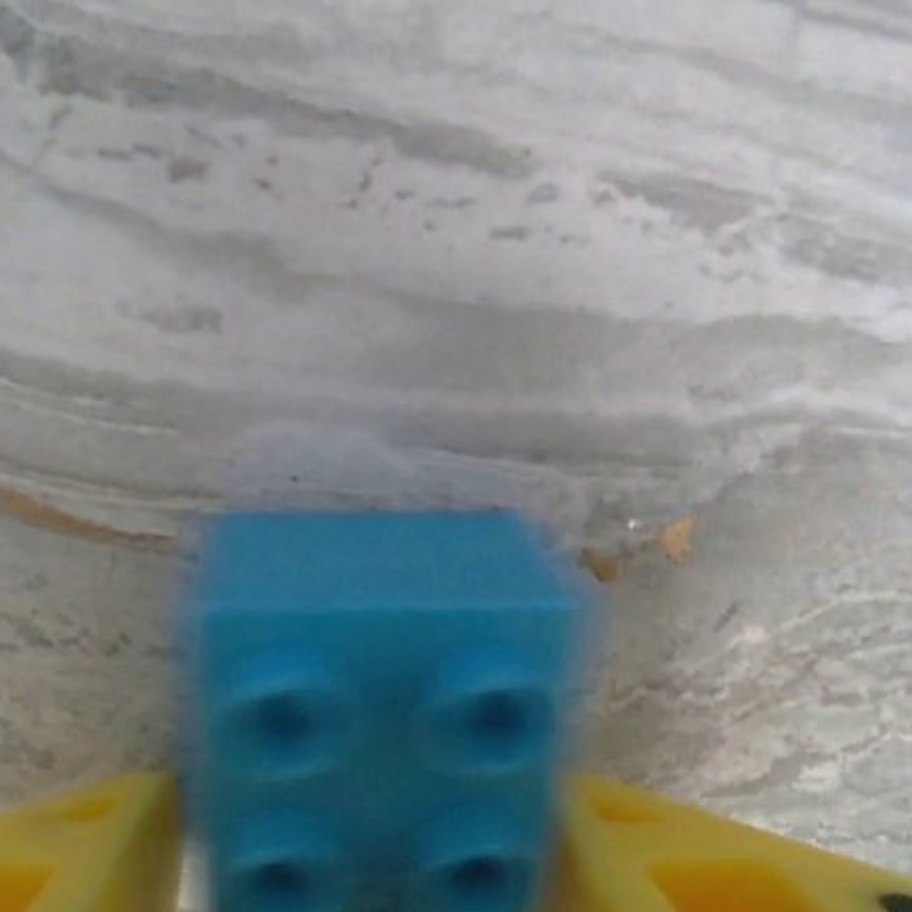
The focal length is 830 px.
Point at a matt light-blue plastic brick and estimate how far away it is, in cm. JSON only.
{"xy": [383, 660], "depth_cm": 6.6}
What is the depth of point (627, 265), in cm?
7.2
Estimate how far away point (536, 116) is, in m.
0.068
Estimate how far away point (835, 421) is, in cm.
7.9
